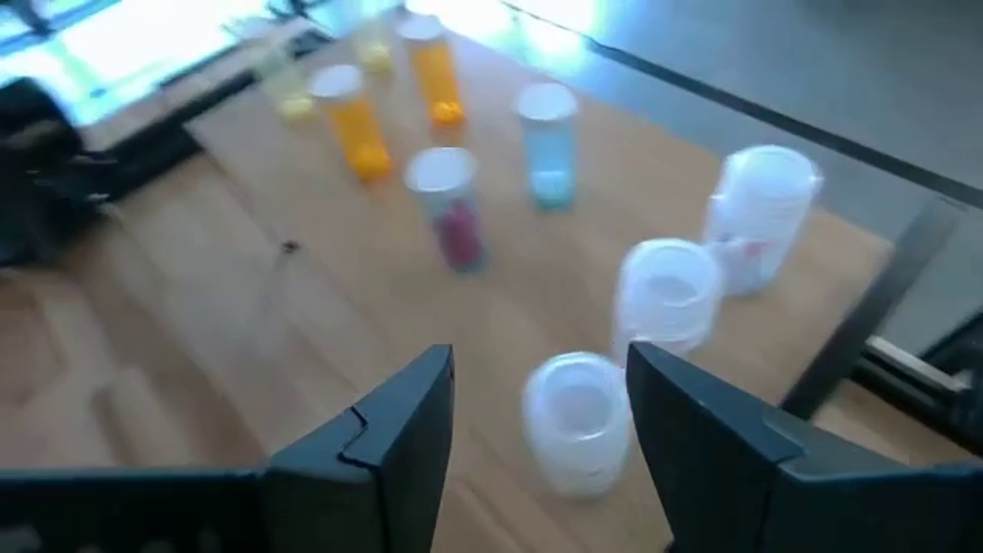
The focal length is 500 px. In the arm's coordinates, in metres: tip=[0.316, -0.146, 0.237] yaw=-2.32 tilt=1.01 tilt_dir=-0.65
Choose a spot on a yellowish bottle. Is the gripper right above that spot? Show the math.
Yellowish bottle: pixel (340, 83)
Spot straight below the gripper: (562, 452)
Gap right in the image ≈ -0.099 m
Gap up in the image ≈ 0.177 m
Image right, in the arm's axes = (cos(yaw), sin(yaw)) = (cos(-2.32), sin(-2.32)) = (-0.681, -0.732)
Image up, in the arm's axes = (-sin(yaw), cos(yaw)) = (0.732, -0.681)
Move = gap right × image right + gap up × image up = -0.099 × (-0.681, -0.732) + 0.177 × (0.732, -0.681) = (0.197, -0.048) m
Target = tip + move = (0.316, -0.146) + (0.197, -0.048) = (0.513, -0.194) m
Distance to move = √(0.197² + (-0.048)²) = 0.203 m
Lined up (within 0.02 m)? 0.203 ≥ 0.02, so no
